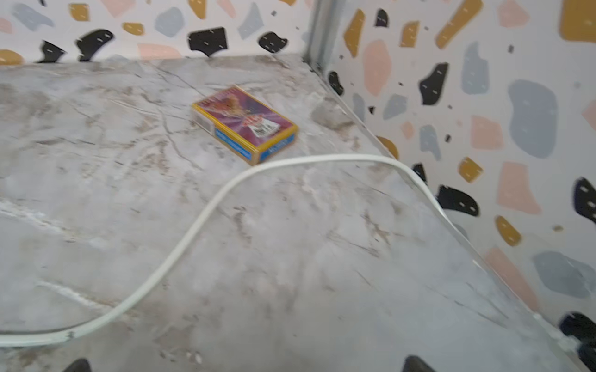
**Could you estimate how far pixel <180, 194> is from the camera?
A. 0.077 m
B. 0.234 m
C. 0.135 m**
B.

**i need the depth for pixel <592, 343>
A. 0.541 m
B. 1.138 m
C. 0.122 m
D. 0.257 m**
D.

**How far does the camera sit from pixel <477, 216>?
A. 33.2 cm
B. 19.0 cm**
A.

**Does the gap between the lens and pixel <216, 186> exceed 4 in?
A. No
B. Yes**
B.

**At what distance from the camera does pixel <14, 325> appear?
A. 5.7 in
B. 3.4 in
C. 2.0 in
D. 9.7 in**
A.

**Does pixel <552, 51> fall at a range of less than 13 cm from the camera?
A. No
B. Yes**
A.

